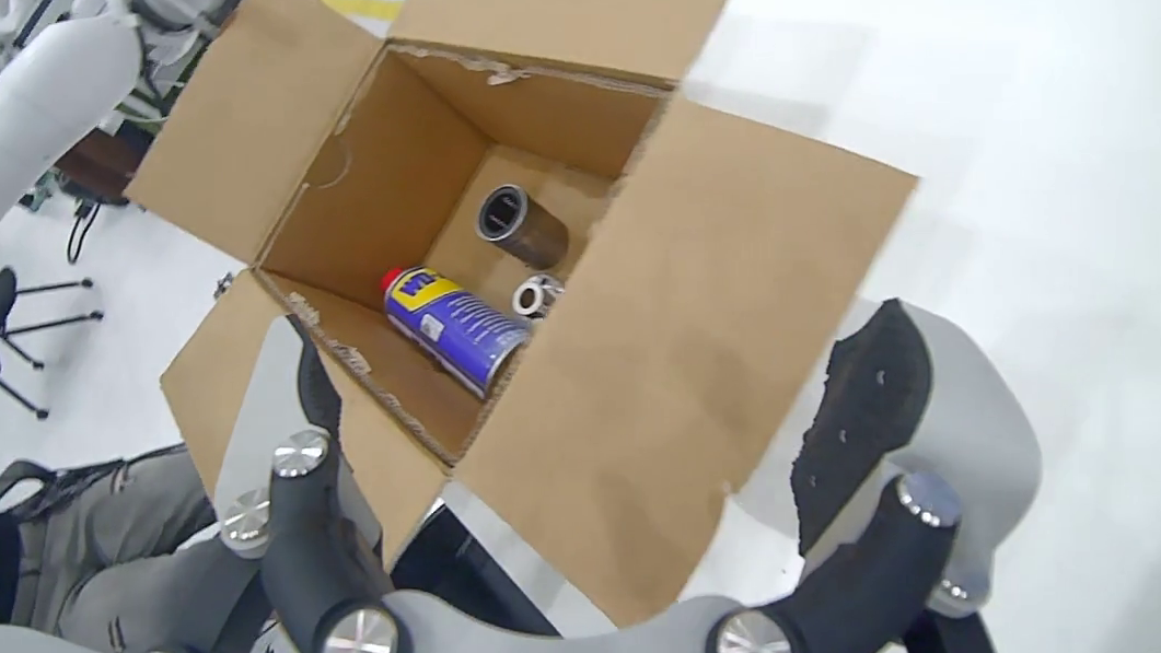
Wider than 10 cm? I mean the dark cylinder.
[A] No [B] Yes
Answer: [A]
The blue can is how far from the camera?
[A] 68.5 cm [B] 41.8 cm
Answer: [B]
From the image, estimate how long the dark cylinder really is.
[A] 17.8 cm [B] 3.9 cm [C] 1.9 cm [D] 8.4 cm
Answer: [D]
